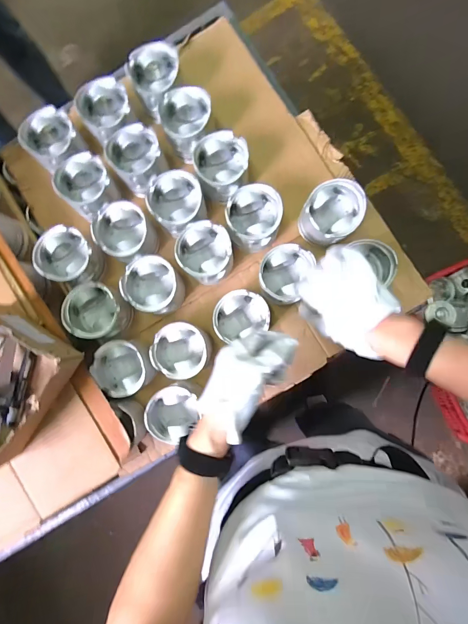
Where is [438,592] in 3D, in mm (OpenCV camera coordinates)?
(111, 153, 176)

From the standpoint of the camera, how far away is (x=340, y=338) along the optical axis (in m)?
0.426

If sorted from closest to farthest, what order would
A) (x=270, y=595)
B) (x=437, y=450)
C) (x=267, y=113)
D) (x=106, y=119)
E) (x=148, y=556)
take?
(x=270, y=595)
(x=148, y=556)
(x=106, y=119)
(x=267, y=113)
(x=437, y=450)

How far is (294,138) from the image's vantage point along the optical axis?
25.60 inches

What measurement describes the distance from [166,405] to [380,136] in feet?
4.306

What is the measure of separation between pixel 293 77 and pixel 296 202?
41.97 inches

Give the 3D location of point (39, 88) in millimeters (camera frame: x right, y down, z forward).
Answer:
(-617, -707, 1065)

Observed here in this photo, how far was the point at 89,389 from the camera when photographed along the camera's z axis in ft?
1.707

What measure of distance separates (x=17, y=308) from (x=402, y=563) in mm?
570

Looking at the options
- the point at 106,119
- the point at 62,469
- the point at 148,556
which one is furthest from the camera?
the point at 106,119

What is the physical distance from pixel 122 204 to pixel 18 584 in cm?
171.4

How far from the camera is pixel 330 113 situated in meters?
1.386

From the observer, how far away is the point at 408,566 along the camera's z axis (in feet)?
0.638

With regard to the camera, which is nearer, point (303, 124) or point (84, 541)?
point (303, 124)

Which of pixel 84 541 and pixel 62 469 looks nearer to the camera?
pixel 62 469

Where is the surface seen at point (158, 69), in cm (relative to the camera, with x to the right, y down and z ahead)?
(-14.1, -45.3, 63.5)

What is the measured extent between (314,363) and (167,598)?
41.3cm

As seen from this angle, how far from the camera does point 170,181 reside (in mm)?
567

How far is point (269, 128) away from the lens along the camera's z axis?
2.171 ft

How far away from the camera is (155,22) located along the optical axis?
5.108 feet

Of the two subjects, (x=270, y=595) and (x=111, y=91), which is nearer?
(x=270, y=595)

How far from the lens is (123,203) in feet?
1.860

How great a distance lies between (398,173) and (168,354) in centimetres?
127.1
